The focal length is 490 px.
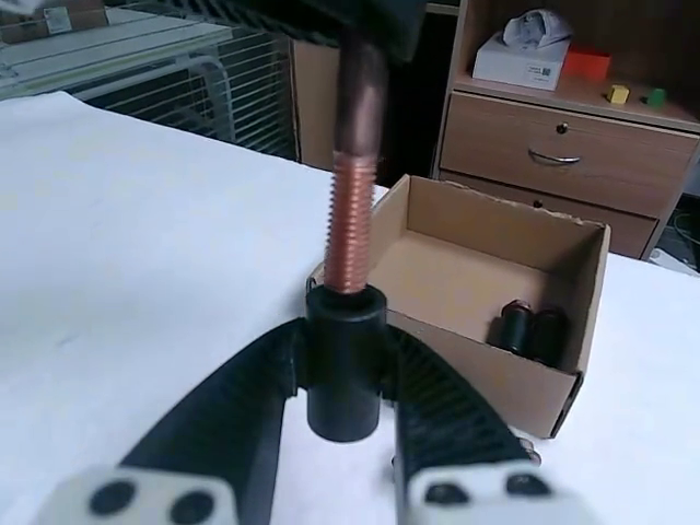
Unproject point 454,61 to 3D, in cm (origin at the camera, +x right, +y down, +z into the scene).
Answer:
(20.8, -44.3, 109.1)

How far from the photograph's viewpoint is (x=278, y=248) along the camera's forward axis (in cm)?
39.3

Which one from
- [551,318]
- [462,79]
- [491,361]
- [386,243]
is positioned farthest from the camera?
[462,79]

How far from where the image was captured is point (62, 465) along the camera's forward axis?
0.24 meters

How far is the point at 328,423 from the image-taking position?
12.9cm

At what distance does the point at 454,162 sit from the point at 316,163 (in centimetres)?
33.9

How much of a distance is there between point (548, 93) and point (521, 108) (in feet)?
0.23

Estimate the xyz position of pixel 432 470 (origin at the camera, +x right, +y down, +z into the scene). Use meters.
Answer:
(0.012, 0.034, 0.080)

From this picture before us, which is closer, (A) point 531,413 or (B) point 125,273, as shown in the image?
(A) point 531,413

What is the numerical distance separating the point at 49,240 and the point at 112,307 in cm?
10.7

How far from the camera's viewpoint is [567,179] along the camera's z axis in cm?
109.9

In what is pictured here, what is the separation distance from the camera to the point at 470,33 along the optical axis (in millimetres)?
1096

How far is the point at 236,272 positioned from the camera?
36.6 centimetres

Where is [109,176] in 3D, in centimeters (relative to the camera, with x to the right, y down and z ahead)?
(-23.9, -8.2, 47.4)

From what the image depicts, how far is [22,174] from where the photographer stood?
1.539 ft

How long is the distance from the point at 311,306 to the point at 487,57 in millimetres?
1138

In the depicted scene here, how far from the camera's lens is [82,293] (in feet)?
1.11

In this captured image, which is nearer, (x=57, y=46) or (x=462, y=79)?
(x=57, y=46)

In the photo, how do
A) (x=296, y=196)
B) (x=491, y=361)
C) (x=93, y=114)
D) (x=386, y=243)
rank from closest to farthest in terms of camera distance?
(x=491, y=361) → (x=386, y=243) → (x=296, y=196) → (x=93, y=114)

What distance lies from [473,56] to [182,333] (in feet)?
3.51

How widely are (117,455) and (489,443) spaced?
0.728 ft

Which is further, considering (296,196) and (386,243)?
(296,196)

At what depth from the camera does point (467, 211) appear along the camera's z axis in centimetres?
38.4
